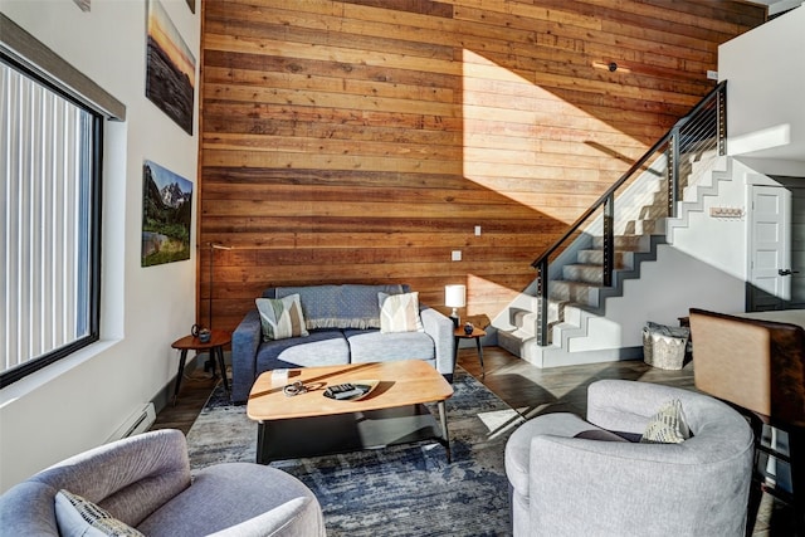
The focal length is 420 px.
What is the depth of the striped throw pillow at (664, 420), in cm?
149.2
